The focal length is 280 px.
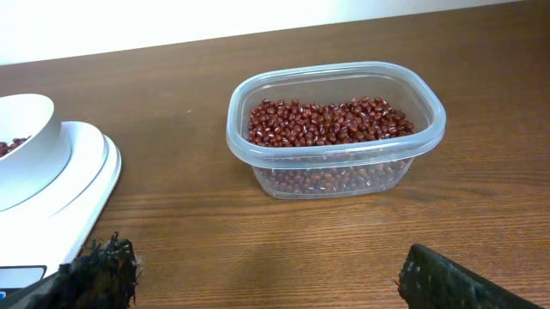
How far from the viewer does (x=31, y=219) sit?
22.2 centimetres

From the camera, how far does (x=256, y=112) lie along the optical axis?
0.259 m

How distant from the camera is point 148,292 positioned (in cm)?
20.3

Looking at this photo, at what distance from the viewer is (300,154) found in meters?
0.184

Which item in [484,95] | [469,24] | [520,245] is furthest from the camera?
[469,24]

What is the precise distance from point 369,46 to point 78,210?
0.446 meters

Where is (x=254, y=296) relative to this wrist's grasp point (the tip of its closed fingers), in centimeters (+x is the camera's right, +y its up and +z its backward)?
(-1.2, -6.4, -9.8)

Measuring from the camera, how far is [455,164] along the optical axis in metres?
0.256

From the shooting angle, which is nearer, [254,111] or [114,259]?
[114,259]

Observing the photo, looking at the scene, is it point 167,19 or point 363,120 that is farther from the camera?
point 167,19

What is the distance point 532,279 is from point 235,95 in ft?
0.816

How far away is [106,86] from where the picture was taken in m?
0.450

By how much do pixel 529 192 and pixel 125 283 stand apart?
29.3 cm

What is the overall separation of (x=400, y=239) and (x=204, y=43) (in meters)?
0.484

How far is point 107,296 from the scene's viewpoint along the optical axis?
0.264 ft

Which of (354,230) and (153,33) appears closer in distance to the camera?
(354,230)

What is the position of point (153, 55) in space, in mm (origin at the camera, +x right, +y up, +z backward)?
(-223, 185, -520)

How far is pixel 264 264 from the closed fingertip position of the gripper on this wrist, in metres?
0.123

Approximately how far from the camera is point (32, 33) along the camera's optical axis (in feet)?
1.759

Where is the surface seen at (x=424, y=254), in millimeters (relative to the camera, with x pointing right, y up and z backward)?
(47, -31, -85)

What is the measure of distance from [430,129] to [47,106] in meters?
0.319

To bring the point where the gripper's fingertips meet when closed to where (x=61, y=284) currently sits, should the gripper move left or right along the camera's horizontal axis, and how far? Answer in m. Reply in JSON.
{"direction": "left", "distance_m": 0.047}

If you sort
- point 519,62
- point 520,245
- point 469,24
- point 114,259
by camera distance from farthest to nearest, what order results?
point 469,24
point 519,62
point 520,245
point 114,259

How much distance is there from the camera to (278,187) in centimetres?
22.8

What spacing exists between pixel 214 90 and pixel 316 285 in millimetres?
299

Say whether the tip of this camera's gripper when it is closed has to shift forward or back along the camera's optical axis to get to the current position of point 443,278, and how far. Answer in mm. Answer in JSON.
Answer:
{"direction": "back", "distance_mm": 19}

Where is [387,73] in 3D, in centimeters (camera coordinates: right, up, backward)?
(10.3, 7.3, -25.0)
